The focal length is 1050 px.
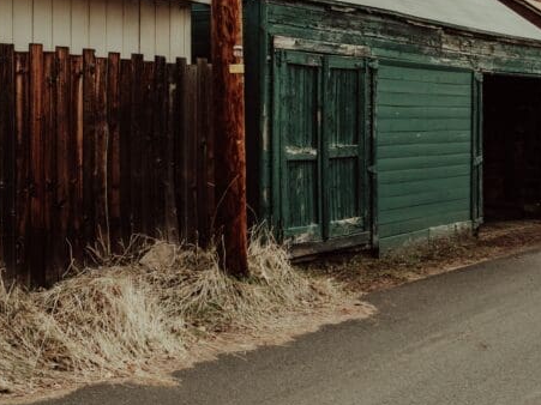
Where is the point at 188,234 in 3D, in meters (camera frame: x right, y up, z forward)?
(-0.71, -0.27, 9.20)

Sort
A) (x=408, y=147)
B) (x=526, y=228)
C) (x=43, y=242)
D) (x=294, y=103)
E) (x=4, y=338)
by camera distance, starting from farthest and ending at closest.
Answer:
1. (x=526, y=228)
2. (x=408, y=147)
3. (x=294, y=103)
4. (x=43, y=242)
5. (x=4, y=338)

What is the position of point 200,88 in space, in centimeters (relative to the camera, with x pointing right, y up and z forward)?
(-62, 102, 928)

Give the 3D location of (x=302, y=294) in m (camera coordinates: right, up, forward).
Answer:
(0.27, -0.77, 8.90)

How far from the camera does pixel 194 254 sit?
872cm

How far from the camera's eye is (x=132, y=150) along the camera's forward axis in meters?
8.56

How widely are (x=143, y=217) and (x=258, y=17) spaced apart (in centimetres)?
245

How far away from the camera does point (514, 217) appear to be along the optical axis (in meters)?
17.2

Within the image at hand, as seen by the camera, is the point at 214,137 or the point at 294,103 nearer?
the point at 214,137

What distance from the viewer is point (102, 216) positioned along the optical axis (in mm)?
8311

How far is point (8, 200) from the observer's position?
7.55 meters

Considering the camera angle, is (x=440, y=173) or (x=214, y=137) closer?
(x=214, y=137)

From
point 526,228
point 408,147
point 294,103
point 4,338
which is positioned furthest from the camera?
point 526,228

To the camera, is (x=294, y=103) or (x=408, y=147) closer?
(x=294, y=103)

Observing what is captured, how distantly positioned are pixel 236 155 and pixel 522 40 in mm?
8297

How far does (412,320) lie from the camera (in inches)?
331

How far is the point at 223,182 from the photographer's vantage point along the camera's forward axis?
8.43 m

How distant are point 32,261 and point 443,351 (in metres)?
3.02

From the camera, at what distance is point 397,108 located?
40.3 ft

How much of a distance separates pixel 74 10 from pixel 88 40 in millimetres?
283

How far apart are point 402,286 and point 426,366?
3326mm

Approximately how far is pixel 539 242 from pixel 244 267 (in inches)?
259

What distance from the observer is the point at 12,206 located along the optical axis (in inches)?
298
